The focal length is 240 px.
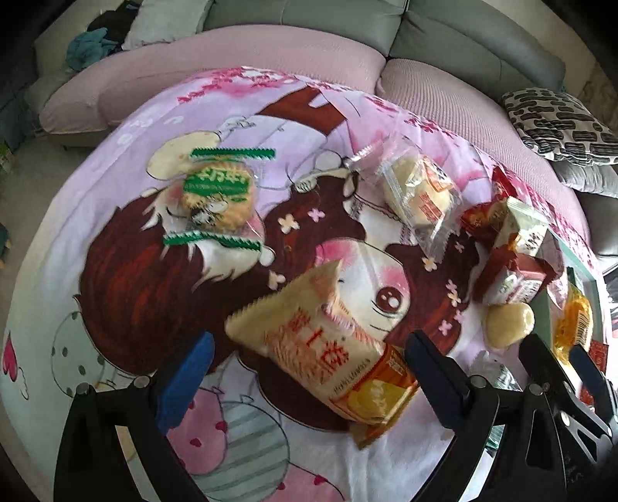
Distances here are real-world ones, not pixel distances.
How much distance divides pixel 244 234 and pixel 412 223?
111 mm

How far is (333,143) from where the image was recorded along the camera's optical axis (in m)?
0.19

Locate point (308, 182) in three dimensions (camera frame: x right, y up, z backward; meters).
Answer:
(0.000, 0.064, -0.173)

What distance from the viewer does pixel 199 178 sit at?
134 millimetres

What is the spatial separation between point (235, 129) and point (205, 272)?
0.14m

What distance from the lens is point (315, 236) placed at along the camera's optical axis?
16.0 cm

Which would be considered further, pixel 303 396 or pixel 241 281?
pixel 241 281

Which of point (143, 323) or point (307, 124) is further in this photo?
point (307, 124)

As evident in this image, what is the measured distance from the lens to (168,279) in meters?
0.13

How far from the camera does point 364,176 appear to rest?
0.16 m

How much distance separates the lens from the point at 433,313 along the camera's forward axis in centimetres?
14.9

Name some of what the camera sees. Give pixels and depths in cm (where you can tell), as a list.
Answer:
- yellow-orange snack packet (328,348): 9.8 cm
- clear-wrapped bun (421,193)
- cartoon-print cloth (127,294): 11.8 cm
- green-edged biscuit pack (216,197): 13.6 cm

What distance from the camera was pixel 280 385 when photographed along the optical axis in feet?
0.40

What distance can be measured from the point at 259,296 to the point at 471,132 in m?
0.44

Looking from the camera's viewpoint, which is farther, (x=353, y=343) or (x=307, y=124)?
(x=307, y=124)

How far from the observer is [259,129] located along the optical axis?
18.6 centimetres

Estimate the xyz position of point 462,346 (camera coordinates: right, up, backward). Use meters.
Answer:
(0.115, -0.060, -0.141)

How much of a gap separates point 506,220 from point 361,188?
0.13 m
